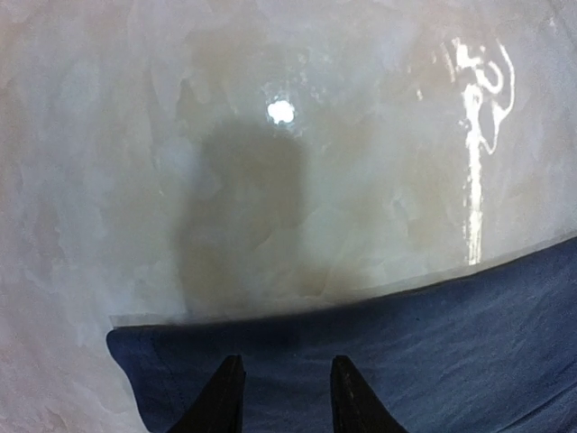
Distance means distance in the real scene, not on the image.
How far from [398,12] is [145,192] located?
0.117 m

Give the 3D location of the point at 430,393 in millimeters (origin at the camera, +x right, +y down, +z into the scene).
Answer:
(77, 97, 131)

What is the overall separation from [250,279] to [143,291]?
0.044 meters

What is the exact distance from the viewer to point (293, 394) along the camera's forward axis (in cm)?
12.2

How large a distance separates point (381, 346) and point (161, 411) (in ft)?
0.362

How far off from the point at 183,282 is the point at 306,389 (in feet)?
0.238

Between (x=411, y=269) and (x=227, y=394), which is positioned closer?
(x=227, y=394)

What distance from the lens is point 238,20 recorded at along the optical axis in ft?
0.305

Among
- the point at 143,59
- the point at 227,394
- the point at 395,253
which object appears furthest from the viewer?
the point at 395,253

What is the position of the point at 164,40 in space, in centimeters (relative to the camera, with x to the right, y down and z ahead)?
(-4.4, -6.2, 9.2)

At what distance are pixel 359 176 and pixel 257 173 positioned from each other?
1.42 inches

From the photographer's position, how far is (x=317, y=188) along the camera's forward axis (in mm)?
107

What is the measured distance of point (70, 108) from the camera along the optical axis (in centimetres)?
9.4

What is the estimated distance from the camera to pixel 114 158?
0.328ft

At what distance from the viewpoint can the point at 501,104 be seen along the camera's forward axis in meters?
0.104

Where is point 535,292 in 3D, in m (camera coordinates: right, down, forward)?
(0.135, 0.044, 0.124)

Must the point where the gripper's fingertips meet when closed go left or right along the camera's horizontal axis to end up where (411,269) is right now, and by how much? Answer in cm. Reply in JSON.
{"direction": "right", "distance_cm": 5.0}

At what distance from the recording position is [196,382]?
0.386ft

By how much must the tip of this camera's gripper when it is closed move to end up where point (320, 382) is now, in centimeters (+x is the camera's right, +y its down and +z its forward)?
(1.5, 2.3, 3.0)

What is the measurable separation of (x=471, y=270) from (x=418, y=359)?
4.9 cm

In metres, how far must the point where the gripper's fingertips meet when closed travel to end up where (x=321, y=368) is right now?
0.036

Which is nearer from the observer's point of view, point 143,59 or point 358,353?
point 143,59

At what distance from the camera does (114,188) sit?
10.2 centimetres

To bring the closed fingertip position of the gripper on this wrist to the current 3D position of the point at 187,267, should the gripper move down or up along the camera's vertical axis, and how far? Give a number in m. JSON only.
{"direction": "up", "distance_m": 0.032}

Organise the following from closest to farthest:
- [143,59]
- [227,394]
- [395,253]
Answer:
[227,394] → [143,59] → [395,253]

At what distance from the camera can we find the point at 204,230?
0.352ft

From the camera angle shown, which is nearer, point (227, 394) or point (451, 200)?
point (227, 394)
